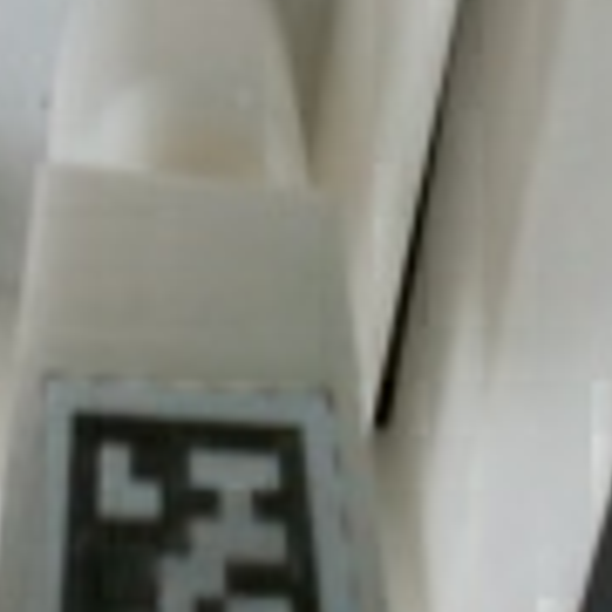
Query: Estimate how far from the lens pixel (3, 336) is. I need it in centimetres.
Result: 14.1
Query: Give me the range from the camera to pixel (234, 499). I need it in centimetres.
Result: 8.4
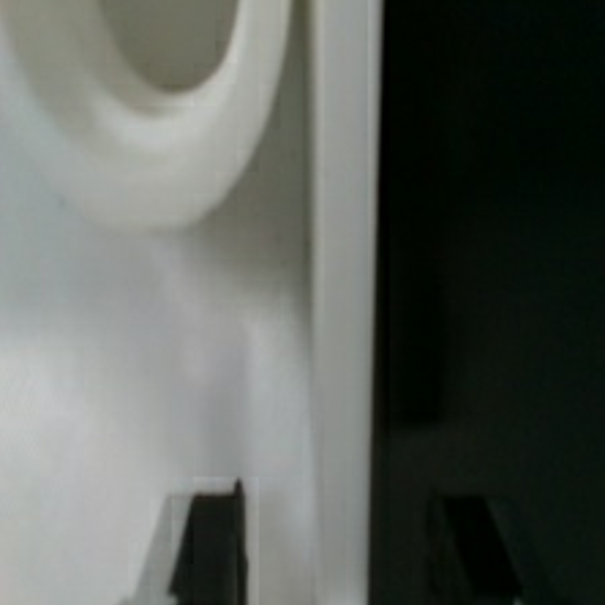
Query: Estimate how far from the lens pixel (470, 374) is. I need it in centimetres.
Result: 9.1
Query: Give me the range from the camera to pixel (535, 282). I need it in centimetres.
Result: 8.6
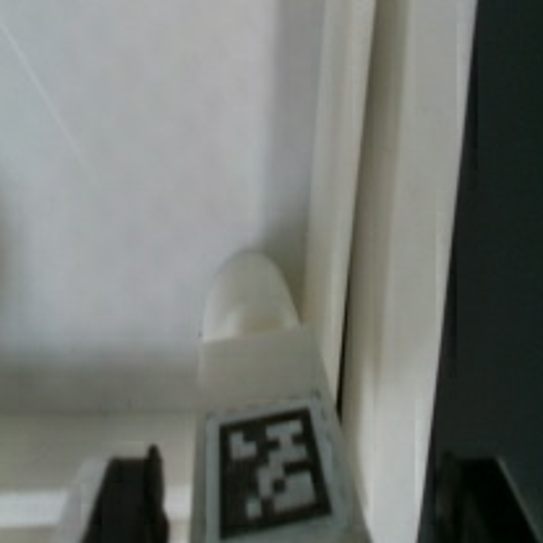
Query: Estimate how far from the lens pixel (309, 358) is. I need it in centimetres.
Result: 9.8
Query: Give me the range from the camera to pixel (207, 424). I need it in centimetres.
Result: 8.6
